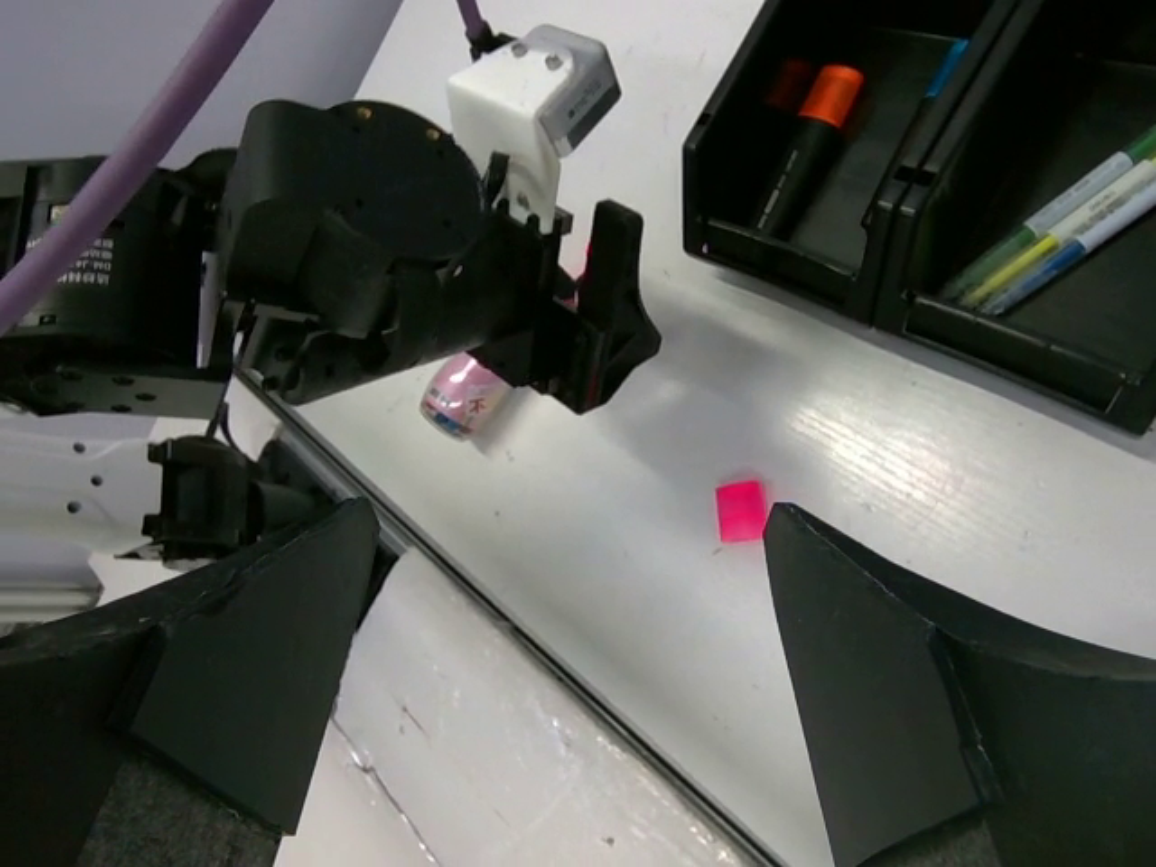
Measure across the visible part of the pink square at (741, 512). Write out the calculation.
Real size: about 3.3 cm
Edge pixels: (741, 481), (741, 542)
Size in pixels = 542 - 481 = 61 px
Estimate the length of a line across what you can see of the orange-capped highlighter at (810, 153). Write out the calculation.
Real size: about 2.6 cm
Edge pixels: (790, 144), (831, 162)
Size in pixels = sqrt((831 - 790)^2 + (162 - 144)^2) = 45 px
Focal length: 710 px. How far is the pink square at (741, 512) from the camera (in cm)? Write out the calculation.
Depth = focal length * real size / size in pixels = 710 * 3.3 / 61 = 38.4 cm
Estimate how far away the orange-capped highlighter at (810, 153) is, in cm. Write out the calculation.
Depth = focal length * real size / size in pixels = 710 * 2.6 / 45 = 41.0 cm
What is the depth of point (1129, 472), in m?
0.303
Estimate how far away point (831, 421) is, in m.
0.376
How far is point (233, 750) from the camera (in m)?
0.093
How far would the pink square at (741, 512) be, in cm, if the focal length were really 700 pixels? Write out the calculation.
Depth = focal length * real size / size in pixels = 700 * 3.3 / 61 = 37.9 cm
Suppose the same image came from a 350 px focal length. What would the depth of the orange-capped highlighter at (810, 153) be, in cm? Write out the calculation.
Depth = focal length * real size / size in pixels = 350 * 2.6 / 45 = 20.2 cm
